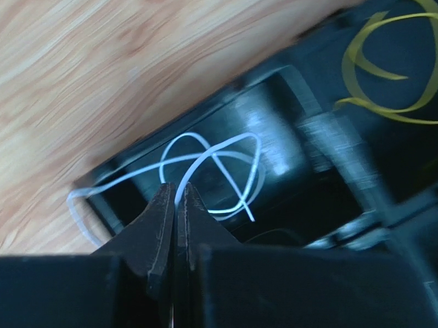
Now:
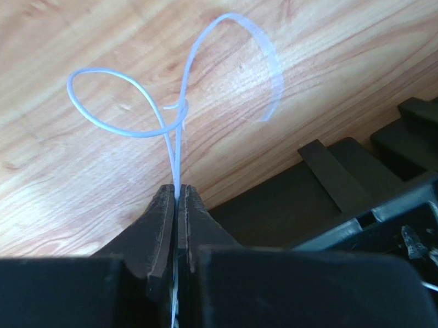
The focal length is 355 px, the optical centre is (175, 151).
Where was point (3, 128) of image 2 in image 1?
[3, 85]
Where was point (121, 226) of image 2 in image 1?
[89, 169]
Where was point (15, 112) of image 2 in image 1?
[12, 72]
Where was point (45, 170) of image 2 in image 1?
[32, 119]
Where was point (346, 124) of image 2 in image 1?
hidden
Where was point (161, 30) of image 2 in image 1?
[116, 7]
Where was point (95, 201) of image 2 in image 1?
[69, 146]
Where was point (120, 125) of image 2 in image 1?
[88, 80]
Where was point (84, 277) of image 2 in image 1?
on the gripper
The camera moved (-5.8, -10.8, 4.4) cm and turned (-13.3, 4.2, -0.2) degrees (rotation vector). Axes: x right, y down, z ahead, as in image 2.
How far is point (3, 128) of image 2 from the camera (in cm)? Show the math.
Match in image 1: (3, 85)
Lens distortion: small
Corrected for the turn = (3, 85) rotated by (13.3, -4.2, 0.2) degrees = (-45, -11)
Parallax in y = -11 − 128 = -139 px
Pixels from centre = -11 − 151 = -162 px
Depth = (focal length × move down − pixels from centre × move ahead) ÷ parallax = (355 × (-10.8) − (-162) × 4.4) ÷ (-139) = (-3834 − (-712.8)) ÷ (-139) = -3121.2 ÷ (-139) = 22.5 cm
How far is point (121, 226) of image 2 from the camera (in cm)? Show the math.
Match in image 1: (89, 169)
Lens distortion: small
Corrected for the turn = (89, 169) rotated by (13.3, -4.2, 0.2) degrees = (59, 85)
Parallax in y = 85 − 226 = -141 px
Pixels from centre = 85 − 151 = -66 px
Depth = (focal length × move down − pixels from centre × move ahead) ÷ parallax = (355 × (-10.8) − (-66) × 4.4) ÷ (-141) = (-3834 − (-290.4)) ÷ (-141) = -3543.6 ÷ (-141) = 25.1 cm
